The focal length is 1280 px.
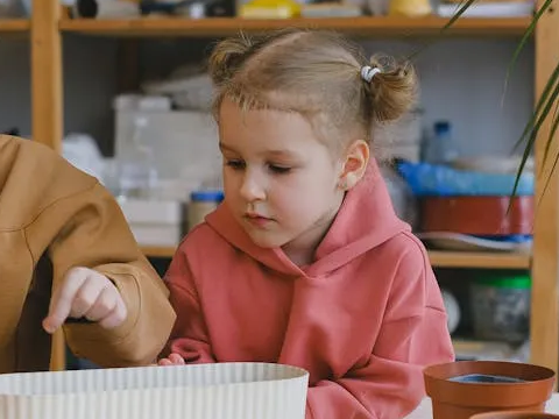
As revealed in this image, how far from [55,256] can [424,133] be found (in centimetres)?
187

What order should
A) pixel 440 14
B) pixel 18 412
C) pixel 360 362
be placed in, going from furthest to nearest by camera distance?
pixel 440 14 > pixel 360 362 > pixel 18 412

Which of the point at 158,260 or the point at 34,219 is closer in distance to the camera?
the point at 34,219

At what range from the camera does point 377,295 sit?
1361 mm

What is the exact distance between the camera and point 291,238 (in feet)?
4.66

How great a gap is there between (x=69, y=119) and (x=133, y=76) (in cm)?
20

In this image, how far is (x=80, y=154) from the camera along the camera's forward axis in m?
2.86

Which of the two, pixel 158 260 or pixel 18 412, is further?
pixel 158 260

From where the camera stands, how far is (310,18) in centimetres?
279

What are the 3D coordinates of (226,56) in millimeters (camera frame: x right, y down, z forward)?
(-62, -178, 1490)

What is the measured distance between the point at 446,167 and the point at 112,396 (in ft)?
6.64

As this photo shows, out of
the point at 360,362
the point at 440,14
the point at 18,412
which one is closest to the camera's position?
the point at 18,412

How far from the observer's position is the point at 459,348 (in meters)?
2.85

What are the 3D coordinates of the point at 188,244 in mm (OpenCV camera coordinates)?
(-107, 42, 1500)

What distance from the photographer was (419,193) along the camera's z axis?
284 centimetres

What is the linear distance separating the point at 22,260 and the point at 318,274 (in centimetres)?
34

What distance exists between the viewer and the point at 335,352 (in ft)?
4.44

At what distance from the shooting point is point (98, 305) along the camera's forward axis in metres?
1.22

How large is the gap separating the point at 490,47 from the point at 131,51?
0.89 m

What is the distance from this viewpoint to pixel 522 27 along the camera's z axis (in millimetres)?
2735

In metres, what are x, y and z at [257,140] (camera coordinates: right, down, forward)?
(-0.02, -0.08, 1.40)

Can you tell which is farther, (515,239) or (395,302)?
(515,239)

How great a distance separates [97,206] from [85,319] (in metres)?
0.23
